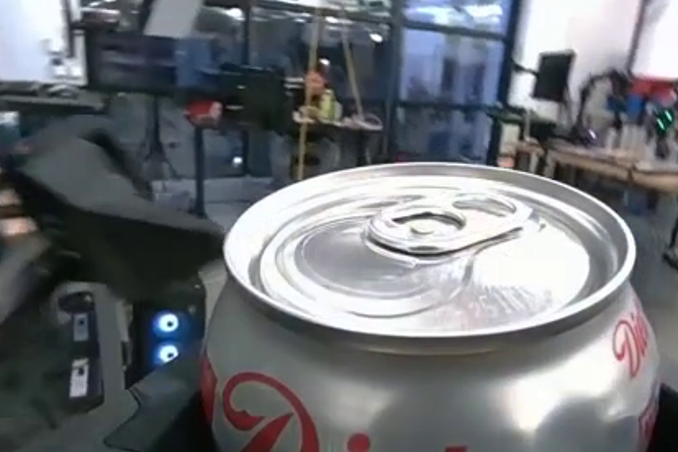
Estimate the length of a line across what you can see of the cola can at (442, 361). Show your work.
Actual size ≈ 6.1 cm
Edge pixels: (203, 361), (657, 361)
Size in the image = 657 - 203 = 454 px
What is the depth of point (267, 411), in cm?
6.2
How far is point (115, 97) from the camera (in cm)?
381.5
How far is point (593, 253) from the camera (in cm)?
7.6
